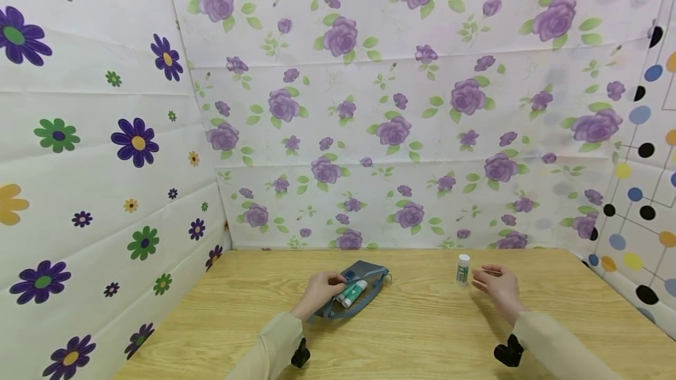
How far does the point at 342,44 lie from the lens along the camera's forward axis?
61.4cm

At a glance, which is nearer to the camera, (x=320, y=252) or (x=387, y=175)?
(x=387, y=175)

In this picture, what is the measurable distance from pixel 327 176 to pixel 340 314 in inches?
14.96

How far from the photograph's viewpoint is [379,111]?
25.93 inches

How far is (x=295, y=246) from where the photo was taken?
0.805m

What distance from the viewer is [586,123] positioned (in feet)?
1.982

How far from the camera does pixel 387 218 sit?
0.753 metres

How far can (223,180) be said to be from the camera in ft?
2.413

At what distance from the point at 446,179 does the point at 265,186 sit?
500mm

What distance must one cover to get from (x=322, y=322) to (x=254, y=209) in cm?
39.7

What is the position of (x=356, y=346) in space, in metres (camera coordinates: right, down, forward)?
(0.030, 0.329, 0.494)

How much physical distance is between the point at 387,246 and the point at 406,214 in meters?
0.122

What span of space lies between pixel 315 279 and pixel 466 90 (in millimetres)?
589

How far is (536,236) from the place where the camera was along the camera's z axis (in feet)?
2.349

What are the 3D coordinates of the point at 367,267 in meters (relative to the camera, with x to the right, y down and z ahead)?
(0.073, 0.223, 0.676)

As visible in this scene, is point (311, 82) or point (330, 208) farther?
point (330, 208)

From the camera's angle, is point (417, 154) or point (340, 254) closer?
point (417, 154)

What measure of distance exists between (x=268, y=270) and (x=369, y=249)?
0.985 feet

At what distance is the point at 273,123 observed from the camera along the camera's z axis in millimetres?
681

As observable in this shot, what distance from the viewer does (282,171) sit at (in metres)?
0.720

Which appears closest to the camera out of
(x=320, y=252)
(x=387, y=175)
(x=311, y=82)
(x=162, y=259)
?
(x=162, y=259)

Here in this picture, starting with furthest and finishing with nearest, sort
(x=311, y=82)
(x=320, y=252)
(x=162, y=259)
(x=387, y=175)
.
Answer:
(x=320, y=252), (x=387, y=175), (x=311, y=82), (x=162, y=259)

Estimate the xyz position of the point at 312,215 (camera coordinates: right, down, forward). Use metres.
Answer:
(-0.082, 0.079, 0.761)
